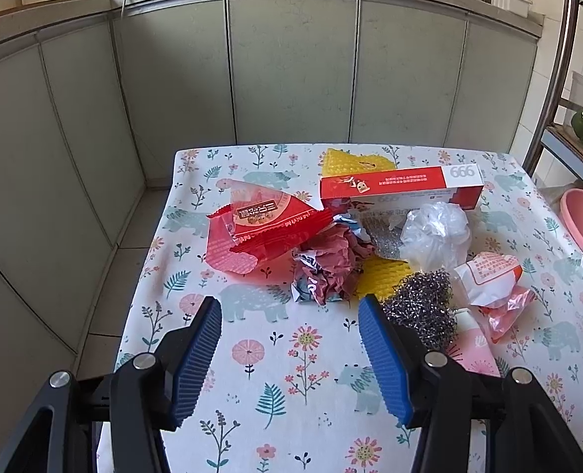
Query: Check whether the distance from the camera to the spot at pixel column 154, row 385 is below 13 centimeters. Return a boolean.
Result: True
Query: Relative to the camera, is the spot at pixel column 429, row 246 nearer than the spot at pixel column 78, row 107? Return a boolean.
Result: True
Query: For this photo, is the spot at pixel column 130, row 157 or the spot at pixel column 69, row 163 closer to the camera?
Result: The spot at pixel column 69, row 163
Query: What is the true 3D distance from the spot at pixel column 78, row 107 to the spot at pixel column 69, row 163?
Result: 15.2 centimeters
